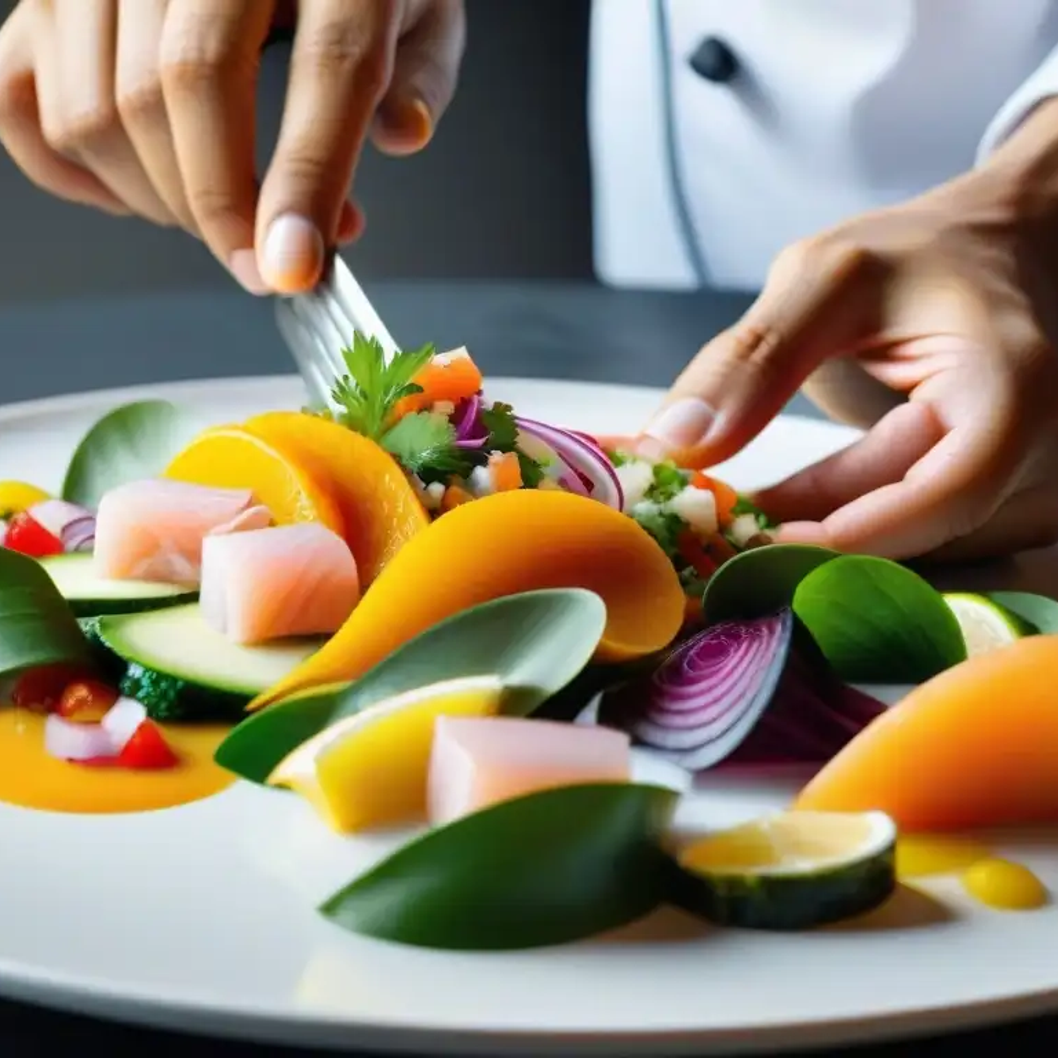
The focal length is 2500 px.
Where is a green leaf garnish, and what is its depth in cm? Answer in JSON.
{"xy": [438, 656], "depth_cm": 55.0}
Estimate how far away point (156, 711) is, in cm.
57.5
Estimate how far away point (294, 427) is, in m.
0.640
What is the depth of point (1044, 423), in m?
0.716
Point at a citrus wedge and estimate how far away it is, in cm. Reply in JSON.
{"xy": [382, 755], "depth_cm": 52.4}
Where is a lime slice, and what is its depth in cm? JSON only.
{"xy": [790, 871], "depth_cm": 48.1}
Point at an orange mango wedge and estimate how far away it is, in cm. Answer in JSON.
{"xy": [499, 571], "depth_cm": 58.4}
